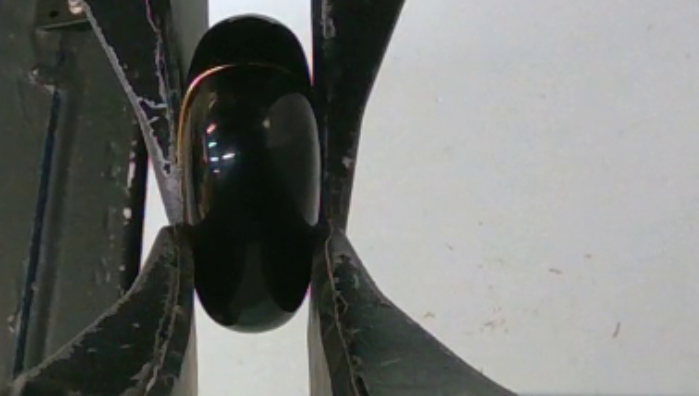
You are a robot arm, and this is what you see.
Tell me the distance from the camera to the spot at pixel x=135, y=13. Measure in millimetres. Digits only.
126
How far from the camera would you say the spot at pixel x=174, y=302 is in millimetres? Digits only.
103
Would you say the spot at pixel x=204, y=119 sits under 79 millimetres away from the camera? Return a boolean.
False
